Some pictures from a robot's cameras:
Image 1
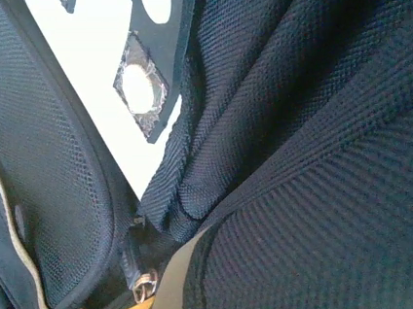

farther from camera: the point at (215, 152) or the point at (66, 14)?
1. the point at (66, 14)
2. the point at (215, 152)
1
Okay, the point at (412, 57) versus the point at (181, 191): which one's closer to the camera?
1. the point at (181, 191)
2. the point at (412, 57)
2
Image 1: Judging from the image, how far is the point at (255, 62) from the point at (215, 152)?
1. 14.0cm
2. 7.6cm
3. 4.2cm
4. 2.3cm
4
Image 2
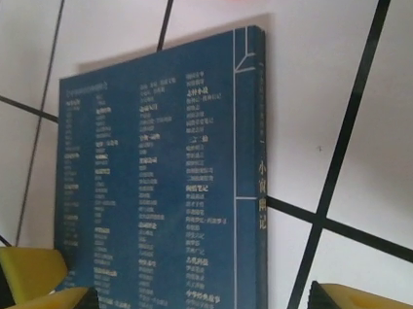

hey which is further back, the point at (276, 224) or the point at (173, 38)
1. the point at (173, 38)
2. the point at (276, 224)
1
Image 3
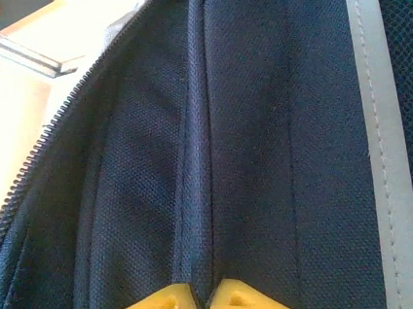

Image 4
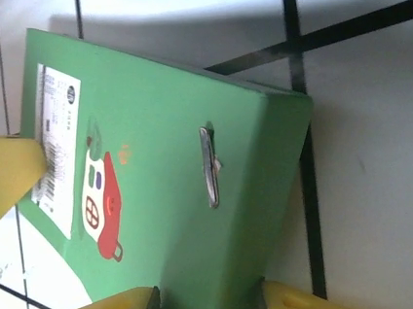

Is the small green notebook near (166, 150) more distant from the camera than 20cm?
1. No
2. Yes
1
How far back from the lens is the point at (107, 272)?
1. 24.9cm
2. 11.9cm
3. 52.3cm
2
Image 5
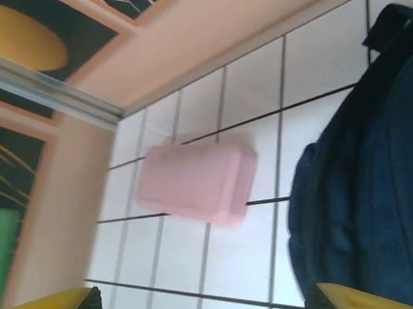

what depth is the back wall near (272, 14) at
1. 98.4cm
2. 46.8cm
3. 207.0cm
2
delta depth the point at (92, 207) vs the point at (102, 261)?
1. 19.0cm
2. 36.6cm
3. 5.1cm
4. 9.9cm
4
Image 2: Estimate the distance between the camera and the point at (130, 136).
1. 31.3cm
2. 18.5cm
2
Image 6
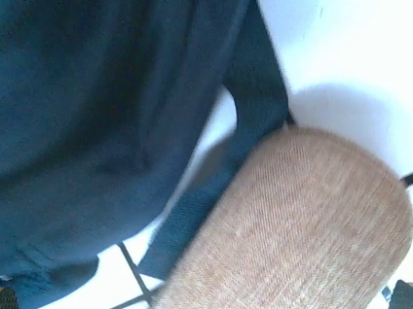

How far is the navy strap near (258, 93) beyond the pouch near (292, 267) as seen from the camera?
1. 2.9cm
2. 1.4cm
1
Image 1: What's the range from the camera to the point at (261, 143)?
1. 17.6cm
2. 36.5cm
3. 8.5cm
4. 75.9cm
3
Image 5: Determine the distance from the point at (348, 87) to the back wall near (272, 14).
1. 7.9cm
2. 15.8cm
2
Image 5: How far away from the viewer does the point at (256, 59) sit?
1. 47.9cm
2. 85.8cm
1
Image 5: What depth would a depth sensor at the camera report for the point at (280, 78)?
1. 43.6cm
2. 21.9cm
1
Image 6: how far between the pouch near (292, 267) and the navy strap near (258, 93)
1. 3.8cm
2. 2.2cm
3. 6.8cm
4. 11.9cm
3
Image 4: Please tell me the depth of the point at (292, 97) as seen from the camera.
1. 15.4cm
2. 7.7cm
2
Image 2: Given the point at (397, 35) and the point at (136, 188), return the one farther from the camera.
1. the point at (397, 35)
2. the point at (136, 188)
2
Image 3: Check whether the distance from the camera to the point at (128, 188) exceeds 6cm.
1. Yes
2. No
1
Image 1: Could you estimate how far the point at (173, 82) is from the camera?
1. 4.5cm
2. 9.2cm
2
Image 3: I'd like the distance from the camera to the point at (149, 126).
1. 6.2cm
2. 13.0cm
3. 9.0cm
2
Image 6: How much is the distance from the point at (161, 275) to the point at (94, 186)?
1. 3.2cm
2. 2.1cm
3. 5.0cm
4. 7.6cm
4
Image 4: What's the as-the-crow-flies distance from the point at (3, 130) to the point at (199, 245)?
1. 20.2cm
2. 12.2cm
1
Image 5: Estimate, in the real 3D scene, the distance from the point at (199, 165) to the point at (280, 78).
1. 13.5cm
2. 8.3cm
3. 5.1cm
1
